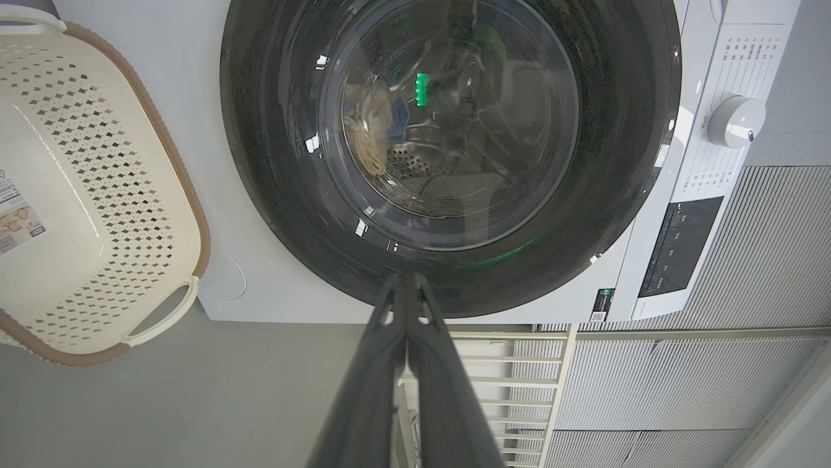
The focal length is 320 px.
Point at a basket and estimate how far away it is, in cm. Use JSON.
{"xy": [105, 244], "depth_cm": 40.5}
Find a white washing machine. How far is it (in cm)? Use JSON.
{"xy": [333, 142], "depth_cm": 39.4}
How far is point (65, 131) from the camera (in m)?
0.35
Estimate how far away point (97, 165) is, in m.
0.37
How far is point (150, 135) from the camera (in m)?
0.36
